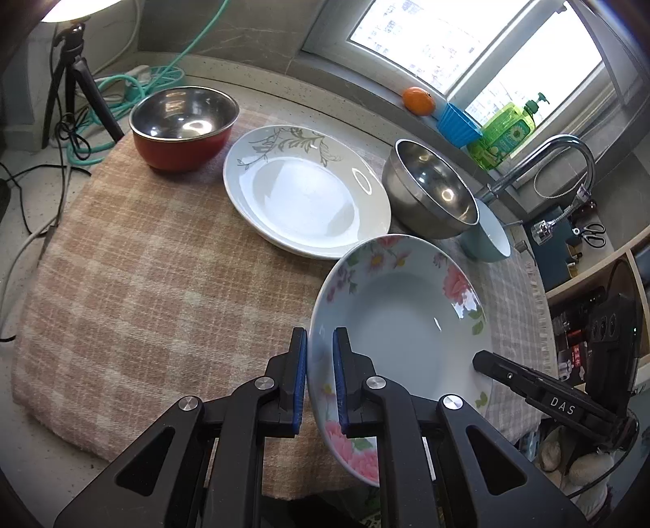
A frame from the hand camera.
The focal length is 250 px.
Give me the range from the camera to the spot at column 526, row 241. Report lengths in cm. Its depth is about 57.5 centimeters.
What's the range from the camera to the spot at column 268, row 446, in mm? Its depth is about 149 millimeters.
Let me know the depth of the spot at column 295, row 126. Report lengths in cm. About 26.3 centimeters from the camera.
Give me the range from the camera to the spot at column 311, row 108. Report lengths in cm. Close to 42.6 centimeters.
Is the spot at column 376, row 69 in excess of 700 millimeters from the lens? no
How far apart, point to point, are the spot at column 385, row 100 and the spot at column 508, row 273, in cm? Around 44.1 centimeters, point to point.
